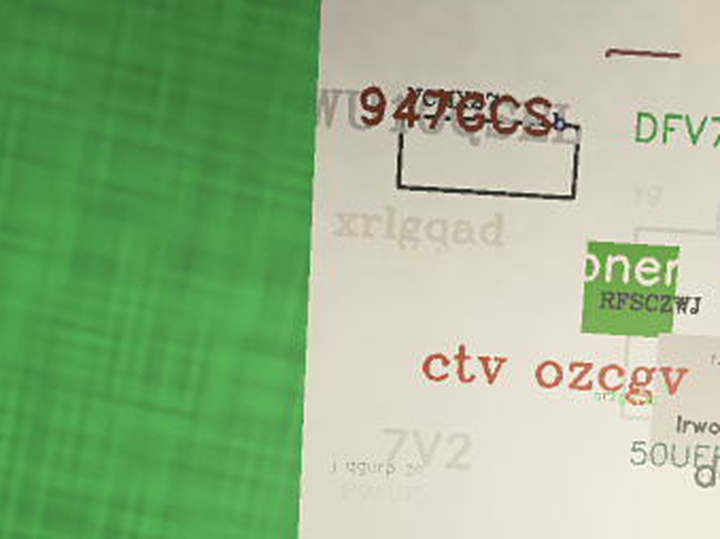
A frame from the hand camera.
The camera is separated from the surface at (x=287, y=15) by 13.0in.
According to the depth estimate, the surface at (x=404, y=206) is 13.1in from the camera.
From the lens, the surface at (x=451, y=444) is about 13.3in away.
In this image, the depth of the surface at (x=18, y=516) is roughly 13.7in.
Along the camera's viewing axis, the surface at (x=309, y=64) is 13.0in out.
